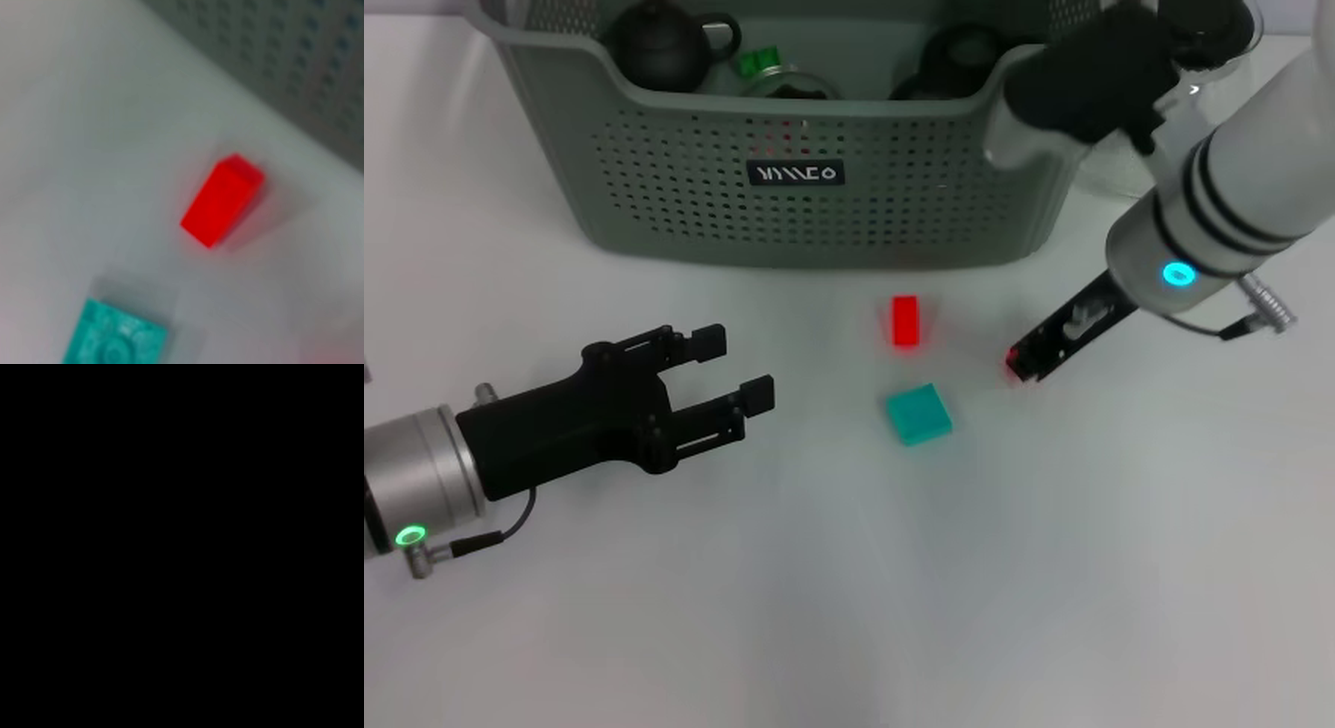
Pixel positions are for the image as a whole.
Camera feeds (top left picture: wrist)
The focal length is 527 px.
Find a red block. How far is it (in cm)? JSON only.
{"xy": [222, 200], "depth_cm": 19.8}
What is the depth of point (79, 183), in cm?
21.7
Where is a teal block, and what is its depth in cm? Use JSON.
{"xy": [114, 338], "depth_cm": 19.5}
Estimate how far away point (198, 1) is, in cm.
16.9
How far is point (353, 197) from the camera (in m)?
0.21
